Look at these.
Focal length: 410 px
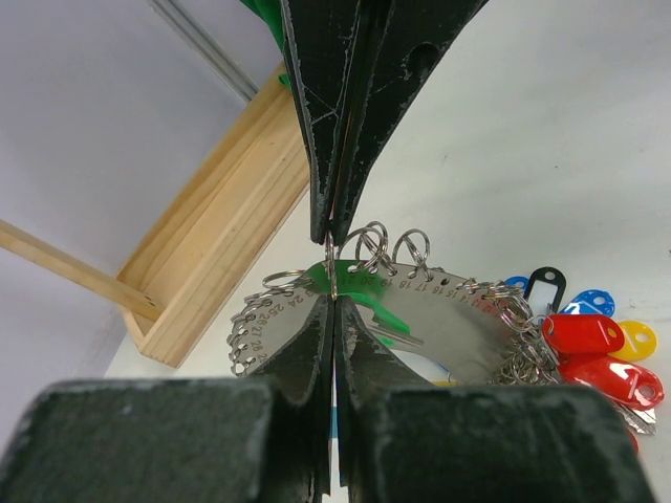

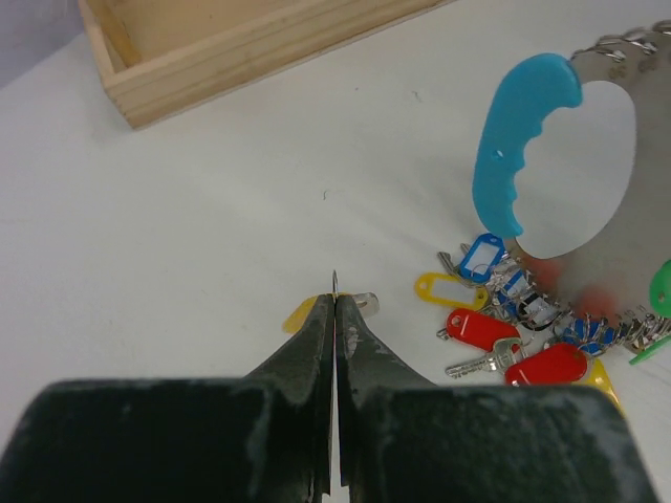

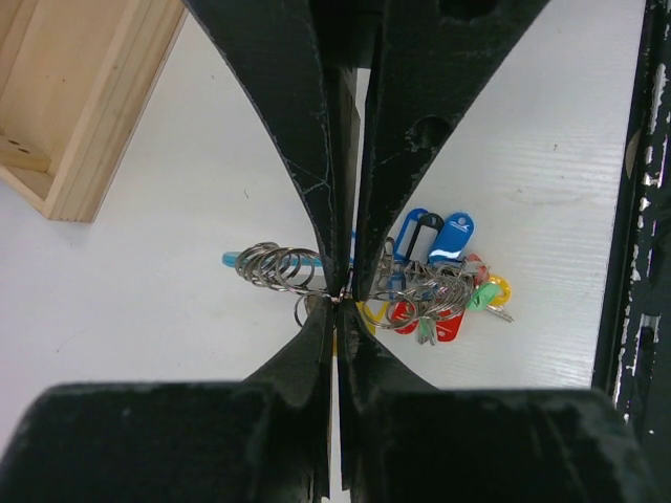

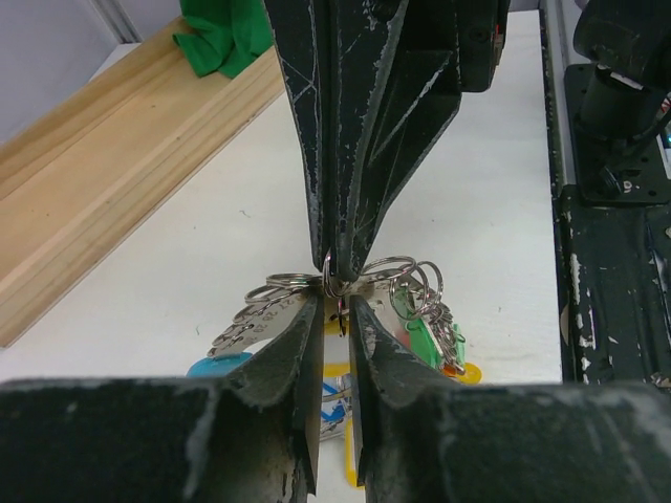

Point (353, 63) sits 10.2 centimeters from the camera.
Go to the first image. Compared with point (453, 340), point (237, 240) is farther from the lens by 26.3 centimeters.
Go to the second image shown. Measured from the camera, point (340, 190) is 33.8 centimeters away.
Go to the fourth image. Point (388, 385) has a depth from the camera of 7.2 centimeters.
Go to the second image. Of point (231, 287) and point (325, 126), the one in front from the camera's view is point (231, 287).
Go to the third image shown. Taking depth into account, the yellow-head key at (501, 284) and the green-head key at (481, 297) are 2.2 centimeters apart.
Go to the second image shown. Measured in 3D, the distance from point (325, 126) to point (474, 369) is 24.1 centimeters.
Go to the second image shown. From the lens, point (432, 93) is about 37.9 centimeters away.
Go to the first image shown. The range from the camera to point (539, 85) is 37.1 centimeters.
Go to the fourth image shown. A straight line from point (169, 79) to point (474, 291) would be 55.0 centimeters long.
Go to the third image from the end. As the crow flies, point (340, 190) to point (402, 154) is 6.3 centimeters.
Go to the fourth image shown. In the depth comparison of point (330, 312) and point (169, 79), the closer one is point (330, 312).
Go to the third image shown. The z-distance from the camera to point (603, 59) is 28.7 centimeters.
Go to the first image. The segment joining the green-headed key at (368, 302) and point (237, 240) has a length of 32.9 centimeters.
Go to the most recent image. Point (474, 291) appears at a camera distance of 34.4 centimeters.
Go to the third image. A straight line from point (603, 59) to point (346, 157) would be 28.4 centimeters long.
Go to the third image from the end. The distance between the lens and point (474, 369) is 26.1 centimeters.
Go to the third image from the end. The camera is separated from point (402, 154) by 34.9 centimeters.
